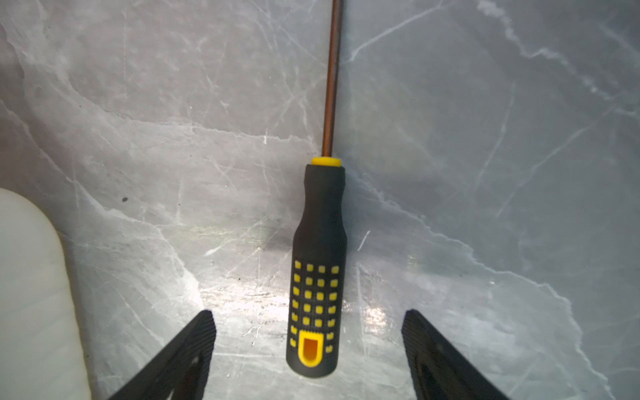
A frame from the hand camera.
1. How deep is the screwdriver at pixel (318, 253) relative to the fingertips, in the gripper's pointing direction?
0.6 inches
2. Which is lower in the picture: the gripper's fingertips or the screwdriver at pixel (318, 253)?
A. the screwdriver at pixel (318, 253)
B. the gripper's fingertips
B. the gripper's fingertips
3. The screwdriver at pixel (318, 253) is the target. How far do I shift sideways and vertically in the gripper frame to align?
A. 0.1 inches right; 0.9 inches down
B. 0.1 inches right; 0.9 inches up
B. 0.1 inches right; 0.9 inches up
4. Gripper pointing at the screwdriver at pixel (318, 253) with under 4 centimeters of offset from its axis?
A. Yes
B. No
A. Yes
